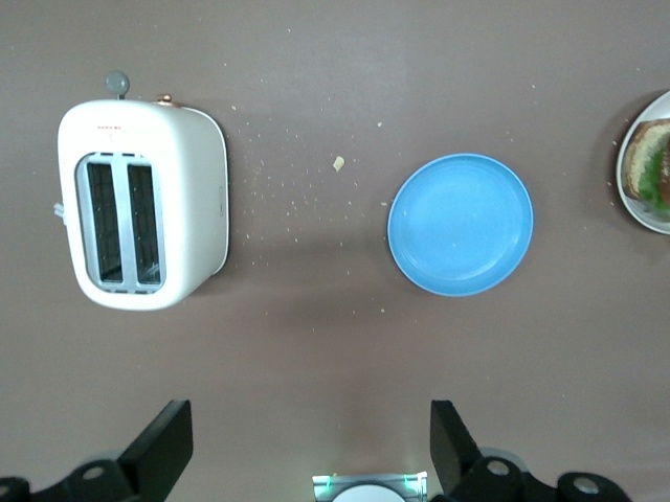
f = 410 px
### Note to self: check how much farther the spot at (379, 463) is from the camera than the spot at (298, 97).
15 centimeters

